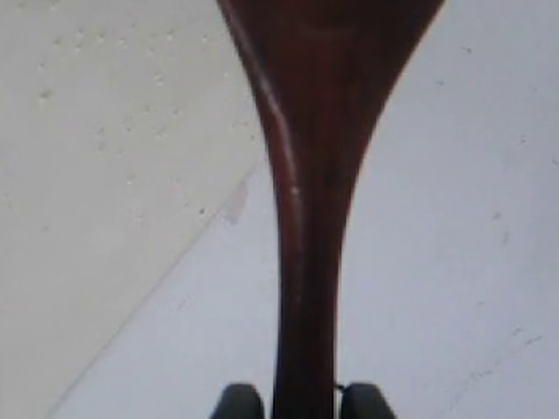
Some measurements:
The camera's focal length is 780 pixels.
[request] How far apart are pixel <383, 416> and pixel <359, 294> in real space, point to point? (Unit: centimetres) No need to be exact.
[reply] Estimated: 26 cm.
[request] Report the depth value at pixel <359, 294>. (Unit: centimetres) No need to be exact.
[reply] It's 37 cm away.
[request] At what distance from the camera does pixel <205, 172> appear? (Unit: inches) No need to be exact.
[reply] The depth is 14 in.
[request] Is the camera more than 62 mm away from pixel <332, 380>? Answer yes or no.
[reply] yes
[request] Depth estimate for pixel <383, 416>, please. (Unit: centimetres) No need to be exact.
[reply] It's roughly 10 cm from the lens.
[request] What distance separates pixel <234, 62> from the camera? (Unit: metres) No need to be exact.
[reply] I'd estimate 0.32 m.
